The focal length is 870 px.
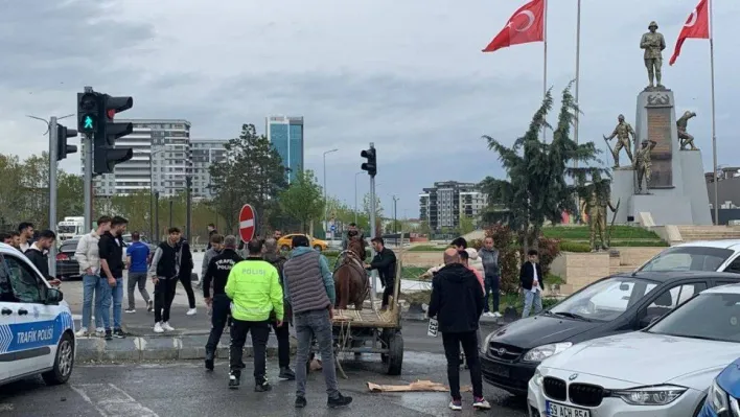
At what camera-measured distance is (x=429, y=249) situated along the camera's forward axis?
38.3 meters

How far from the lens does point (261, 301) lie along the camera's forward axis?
32.3 feet

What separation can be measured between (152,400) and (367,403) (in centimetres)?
228

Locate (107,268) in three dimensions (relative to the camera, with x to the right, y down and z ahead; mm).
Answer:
(-3858, 874, 12836)

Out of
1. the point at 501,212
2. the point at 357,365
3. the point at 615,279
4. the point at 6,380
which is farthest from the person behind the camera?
the point at 501,212

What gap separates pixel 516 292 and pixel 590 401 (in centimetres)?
1636

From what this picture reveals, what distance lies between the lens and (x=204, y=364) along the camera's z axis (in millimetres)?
12117

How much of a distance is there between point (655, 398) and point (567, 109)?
14716mm

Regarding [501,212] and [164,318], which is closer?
[164,318]

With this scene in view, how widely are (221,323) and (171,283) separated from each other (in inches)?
141

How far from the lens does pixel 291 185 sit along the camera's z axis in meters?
77.6

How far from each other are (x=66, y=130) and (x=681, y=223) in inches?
1393

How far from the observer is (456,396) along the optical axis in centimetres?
897

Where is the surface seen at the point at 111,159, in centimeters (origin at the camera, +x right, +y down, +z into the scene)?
(-394, -75, 1331)

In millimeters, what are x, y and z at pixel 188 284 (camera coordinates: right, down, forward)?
(-3603, 1516, 17375)

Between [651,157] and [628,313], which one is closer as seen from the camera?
[628,313]

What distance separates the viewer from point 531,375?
882 cm

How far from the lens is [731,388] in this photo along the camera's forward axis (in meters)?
5.16

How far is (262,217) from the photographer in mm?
79438

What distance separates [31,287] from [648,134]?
1477 inches

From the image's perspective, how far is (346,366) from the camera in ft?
40.2

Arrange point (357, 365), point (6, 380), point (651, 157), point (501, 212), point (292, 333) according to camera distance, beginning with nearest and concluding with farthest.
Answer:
point (6, 380)
point (357, 365)
point (292, 333)
point (501, 212)
point (651, 157)

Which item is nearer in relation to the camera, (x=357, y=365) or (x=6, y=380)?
(x=6, y=380)
